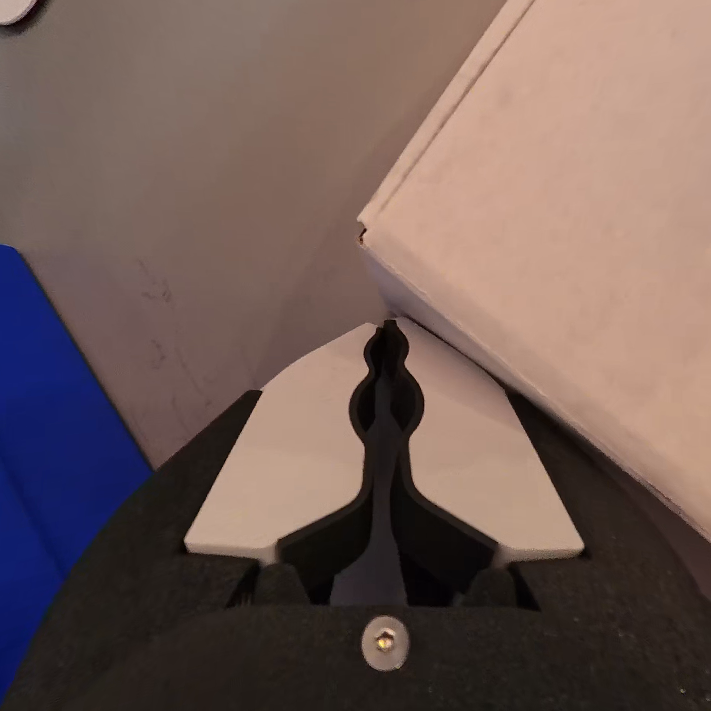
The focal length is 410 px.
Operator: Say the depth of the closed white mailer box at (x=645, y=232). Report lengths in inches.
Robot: 2.6 in
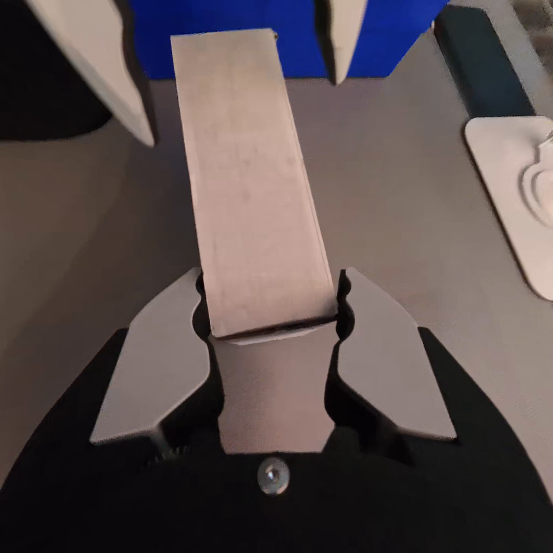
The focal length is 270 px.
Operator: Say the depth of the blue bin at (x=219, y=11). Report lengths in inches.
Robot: 8.3 in
